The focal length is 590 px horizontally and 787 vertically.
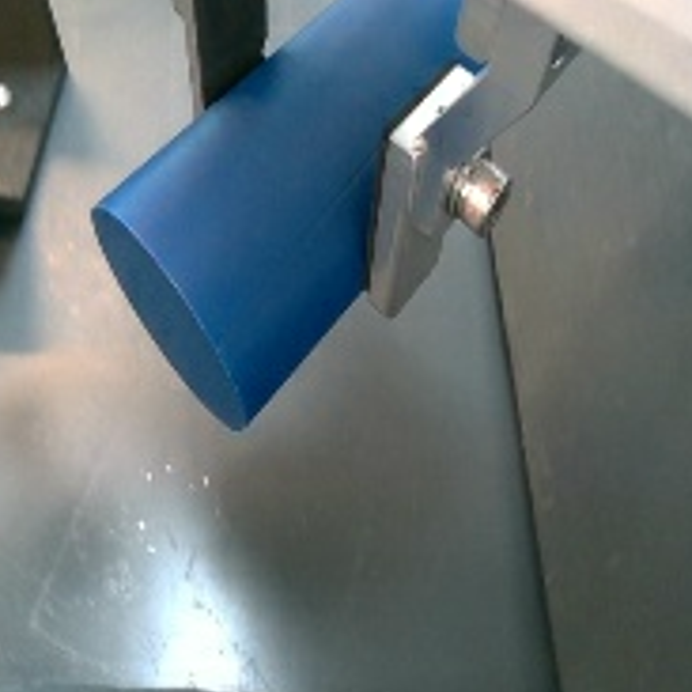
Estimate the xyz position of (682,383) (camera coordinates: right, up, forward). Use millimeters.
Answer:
(95, -8, 179)

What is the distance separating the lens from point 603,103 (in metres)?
0.227

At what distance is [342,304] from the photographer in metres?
0.134

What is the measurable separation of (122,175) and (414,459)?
0.532 ft

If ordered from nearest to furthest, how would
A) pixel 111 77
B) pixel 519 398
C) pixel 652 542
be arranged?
pixel 652 542 → pixel 519 398 → pixel 111 77

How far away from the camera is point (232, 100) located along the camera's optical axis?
0.130 meters

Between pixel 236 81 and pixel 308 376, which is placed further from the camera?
pixel 308 376

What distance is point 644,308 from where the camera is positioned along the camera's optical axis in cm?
19.3

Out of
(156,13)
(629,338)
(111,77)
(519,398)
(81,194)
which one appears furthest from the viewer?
(156,13)

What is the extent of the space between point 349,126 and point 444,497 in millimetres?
116

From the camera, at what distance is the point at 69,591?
0.617ft

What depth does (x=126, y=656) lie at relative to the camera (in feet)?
0.598

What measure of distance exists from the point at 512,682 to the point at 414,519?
4.6 centimetres

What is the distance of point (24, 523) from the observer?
19.6 centimetres

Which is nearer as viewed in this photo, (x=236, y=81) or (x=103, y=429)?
(x=236, y=81)

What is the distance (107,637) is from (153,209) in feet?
0.393

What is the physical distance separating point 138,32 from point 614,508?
0.280 metres

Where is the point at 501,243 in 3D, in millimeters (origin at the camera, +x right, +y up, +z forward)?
(62, 31, 245)

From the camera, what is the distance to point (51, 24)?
27.0cm

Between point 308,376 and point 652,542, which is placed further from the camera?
point 308,376

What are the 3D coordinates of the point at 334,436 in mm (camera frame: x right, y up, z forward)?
(-5, -24, 217)

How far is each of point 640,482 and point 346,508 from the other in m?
0.089

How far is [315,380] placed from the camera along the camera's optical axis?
0.226 metres
